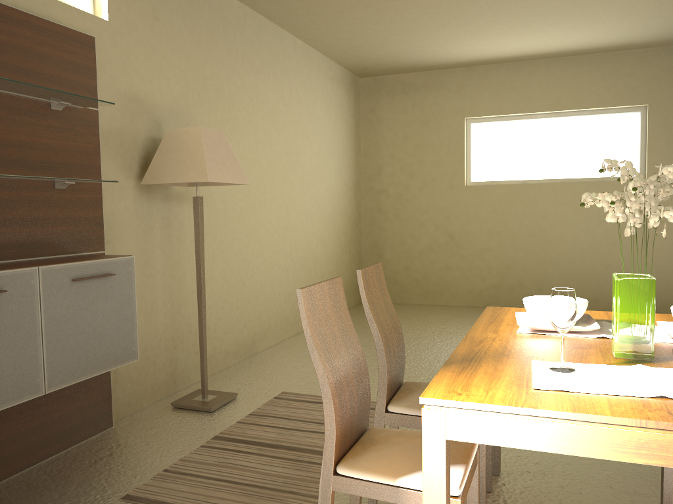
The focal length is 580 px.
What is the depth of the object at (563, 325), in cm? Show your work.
Edges: (562, 287), (562, 373)
True span ~ 24.3 cm
Span in the image = 373 - 287 = 86 px
Distance from the camera = focal length * true span / span in the image = 580 * 24.3 / 86 = 163.9 cm
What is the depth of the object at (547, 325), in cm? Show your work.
Edges: (516, 322), (600, 325)
True span ~ 31.9 cm
Span in the image = sqrt((600 - 516)**2 + (325 - 322)**2) = 84 px
Distance from the camera = focal length * true span / span in the image = 580 * 31.9 / 84 = 220.3 cm
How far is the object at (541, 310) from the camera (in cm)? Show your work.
Edges: (524, 307), (587, 307)
True span ~ 24.0 cm
Span in the image = 587 - 524 = 63 px
Distance from the camera = focal length * true span / span in the image = 580 * 24.0 / 63 = 221.0 cm
